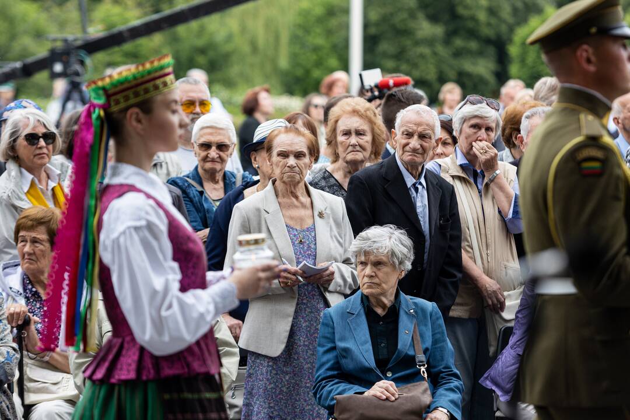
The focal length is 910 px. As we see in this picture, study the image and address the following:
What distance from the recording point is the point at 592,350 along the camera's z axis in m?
2.83

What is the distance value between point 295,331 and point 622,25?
2649mm

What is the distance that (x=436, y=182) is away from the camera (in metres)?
5.45

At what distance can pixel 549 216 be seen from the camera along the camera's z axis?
9.34 ft

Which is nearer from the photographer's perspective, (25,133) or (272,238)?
(272,238)

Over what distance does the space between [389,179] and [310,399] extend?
1.34m

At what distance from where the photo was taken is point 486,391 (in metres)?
5.54

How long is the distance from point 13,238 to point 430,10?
2992 centimetres

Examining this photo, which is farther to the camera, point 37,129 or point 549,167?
point 37,129

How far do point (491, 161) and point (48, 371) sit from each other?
2.87 m

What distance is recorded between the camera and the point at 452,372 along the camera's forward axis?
4.70m

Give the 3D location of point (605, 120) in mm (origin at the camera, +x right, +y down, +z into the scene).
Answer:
(982, -302, 3080)

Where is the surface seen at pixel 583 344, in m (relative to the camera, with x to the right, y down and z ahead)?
(0.84, 0.42, 2.84)

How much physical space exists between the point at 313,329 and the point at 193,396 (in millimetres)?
2118

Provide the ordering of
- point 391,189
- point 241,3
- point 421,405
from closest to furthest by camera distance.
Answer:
1. point 421,405
2. point 391,189
3. point 241,3

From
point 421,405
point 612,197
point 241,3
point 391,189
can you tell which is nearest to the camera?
point 612,197

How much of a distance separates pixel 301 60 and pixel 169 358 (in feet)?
111

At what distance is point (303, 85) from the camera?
118ft

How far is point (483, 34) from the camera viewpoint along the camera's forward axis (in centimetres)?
3306

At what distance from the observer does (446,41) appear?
1314 inches

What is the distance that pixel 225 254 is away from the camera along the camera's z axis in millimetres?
5324

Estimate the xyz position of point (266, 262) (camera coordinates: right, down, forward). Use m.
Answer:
(-0.16, 0.17, 2.94)
